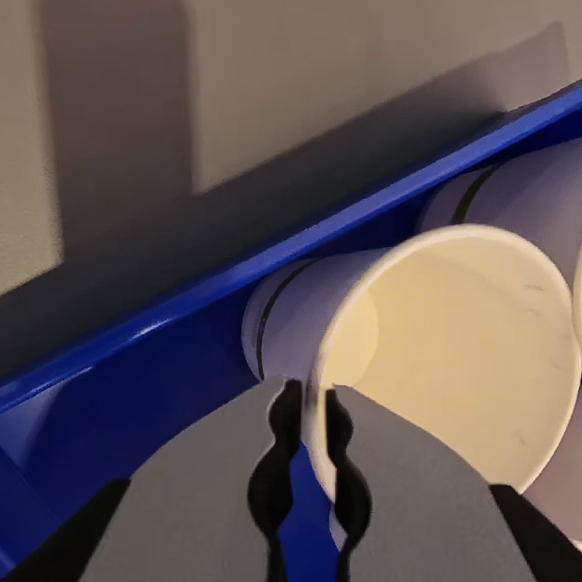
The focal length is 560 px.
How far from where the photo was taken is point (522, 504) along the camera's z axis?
8.3cm

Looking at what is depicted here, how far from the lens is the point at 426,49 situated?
0.859 ft

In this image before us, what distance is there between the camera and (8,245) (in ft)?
0.717

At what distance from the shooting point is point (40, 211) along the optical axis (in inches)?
8.70

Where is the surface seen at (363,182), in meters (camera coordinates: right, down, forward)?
(0.031, -0.042, 0.259)

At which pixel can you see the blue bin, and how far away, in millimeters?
[152, 367], 235 millimeters

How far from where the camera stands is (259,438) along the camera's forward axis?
102 millimetres

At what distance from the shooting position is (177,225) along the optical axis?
0.236m

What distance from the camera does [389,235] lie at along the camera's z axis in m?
0.262

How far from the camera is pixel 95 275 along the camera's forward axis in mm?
228

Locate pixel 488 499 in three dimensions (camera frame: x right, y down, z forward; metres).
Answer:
(0.032, 0.034, 0.084)
